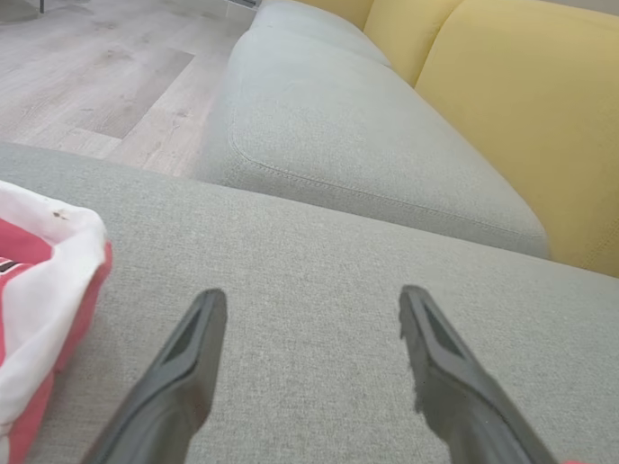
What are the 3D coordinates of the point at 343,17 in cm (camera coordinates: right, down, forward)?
(20.5, -127.9, 269.9)

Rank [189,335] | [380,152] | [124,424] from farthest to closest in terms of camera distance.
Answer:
1. [380,152]
2. [189,335]
3. [124,424]

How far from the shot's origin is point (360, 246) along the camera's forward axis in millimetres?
389

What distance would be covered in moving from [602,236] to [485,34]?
0.763 m

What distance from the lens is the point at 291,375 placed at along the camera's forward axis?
23.7cm

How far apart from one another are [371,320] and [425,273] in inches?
3.97

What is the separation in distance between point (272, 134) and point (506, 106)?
64.9 centimetres

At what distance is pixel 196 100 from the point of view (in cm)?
176.4

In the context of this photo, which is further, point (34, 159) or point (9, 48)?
point (9, 48)

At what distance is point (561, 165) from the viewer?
0.802 metres

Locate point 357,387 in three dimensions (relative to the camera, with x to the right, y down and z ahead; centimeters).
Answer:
(2.8, 8.8, 24.4)

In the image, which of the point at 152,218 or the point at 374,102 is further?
the point at 374,102

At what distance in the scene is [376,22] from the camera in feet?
8.047

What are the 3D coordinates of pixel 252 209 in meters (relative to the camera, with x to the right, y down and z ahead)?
(-0.051, -0.021, 0.405)

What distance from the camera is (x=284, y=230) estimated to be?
1.242ft

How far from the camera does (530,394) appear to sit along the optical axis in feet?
0.913

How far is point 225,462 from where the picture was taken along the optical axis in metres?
0.187

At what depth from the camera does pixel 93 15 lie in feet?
7.792

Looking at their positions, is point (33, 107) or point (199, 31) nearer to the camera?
point (33, 107)

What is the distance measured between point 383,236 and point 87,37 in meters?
2.109

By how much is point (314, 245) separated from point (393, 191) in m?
0.302

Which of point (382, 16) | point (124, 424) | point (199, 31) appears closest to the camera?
point (124, 424)

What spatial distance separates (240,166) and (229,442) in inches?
17.70
